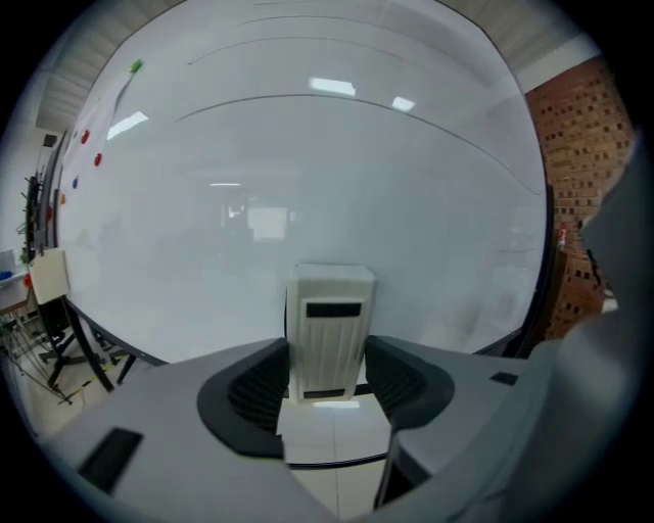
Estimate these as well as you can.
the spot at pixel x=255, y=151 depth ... 11.5 cm
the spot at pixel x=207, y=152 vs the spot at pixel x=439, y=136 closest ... the spot at pixel x=207, y=152
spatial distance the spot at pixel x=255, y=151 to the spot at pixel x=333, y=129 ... 7.5 cm
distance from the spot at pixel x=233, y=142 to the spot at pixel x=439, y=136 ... 22.7 cm
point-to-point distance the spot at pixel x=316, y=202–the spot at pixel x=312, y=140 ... 6.0 cm
